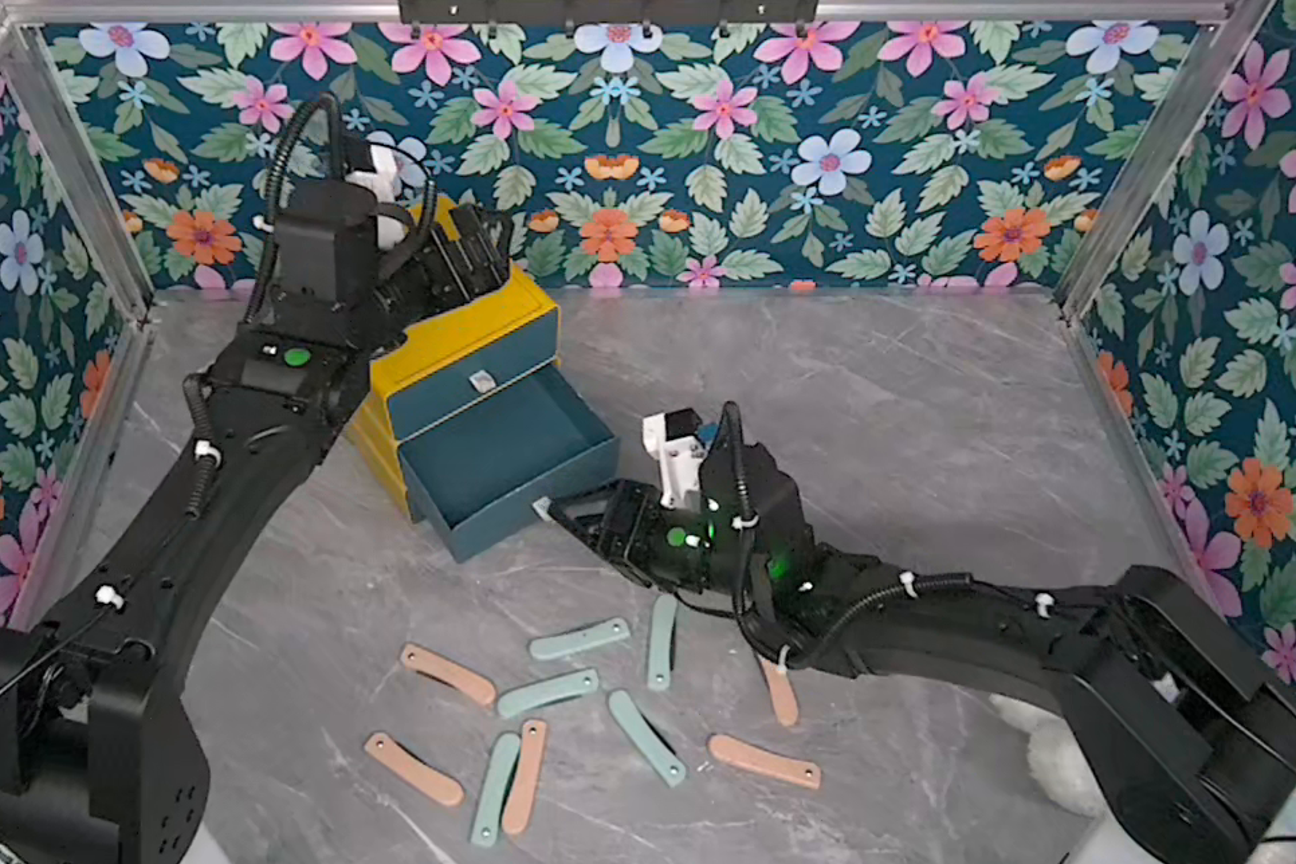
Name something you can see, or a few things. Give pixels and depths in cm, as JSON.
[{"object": "teal top drawer", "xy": [459, 384], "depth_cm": 88.1}, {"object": "mint knife", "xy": [616, 631], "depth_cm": 93.8}, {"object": "black hook rail", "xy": [735, 8], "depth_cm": 91.4}, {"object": "mint knife diagonal", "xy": [664, 758], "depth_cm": 86.6}]
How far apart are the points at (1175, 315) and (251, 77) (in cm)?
103.1
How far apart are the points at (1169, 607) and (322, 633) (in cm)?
70.9
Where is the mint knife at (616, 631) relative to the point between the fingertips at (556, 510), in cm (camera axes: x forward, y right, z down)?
8.3, 5.8, 12.6
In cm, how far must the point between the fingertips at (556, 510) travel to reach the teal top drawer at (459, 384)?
14.2
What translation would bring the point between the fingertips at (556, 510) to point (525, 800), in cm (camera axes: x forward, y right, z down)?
-1.1, -2.7, 24.8
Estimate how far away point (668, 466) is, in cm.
80.9
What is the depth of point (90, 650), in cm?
45.2
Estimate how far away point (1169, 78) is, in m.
1.028
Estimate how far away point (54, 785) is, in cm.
46.4
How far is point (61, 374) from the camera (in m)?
1.115
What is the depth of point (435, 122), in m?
1.075
